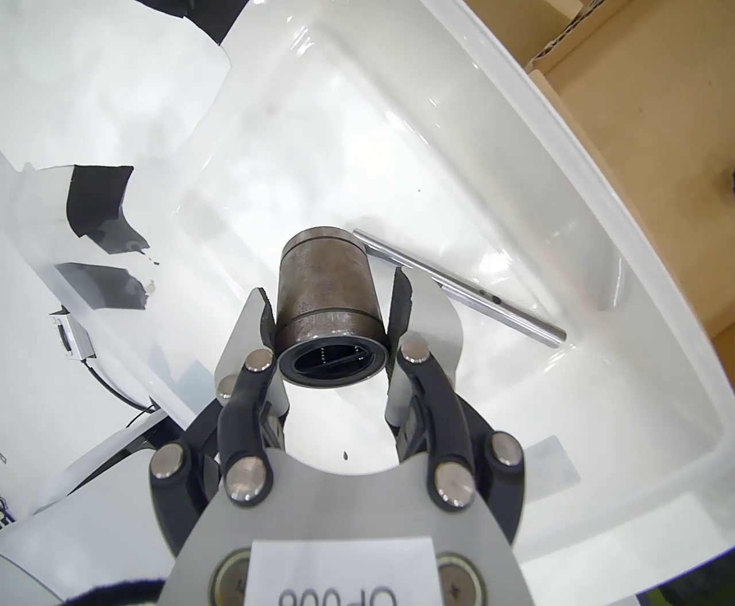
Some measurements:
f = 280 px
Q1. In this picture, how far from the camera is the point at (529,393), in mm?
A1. 199mm.

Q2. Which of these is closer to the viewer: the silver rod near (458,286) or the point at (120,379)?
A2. The silver rod near (458,286).

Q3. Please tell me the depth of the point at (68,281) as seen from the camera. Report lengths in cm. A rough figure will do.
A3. 13cm.

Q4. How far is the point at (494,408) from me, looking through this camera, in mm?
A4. 208mm.

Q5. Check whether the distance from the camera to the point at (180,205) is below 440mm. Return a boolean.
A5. True

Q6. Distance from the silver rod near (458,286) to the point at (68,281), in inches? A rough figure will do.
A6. 9in.

